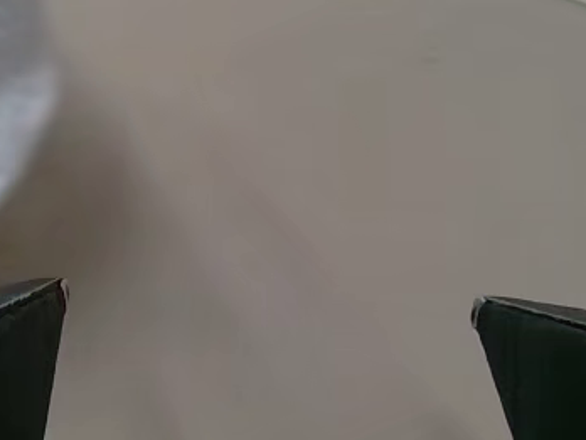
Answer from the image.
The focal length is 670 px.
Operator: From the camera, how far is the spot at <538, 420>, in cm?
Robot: 8.6 centimeters
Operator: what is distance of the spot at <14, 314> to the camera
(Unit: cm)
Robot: 7.3 centimeters
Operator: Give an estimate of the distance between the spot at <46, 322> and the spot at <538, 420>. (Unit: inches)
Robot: 2.6 inches
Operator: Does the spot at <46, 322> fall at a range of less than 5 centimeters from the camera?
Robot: No
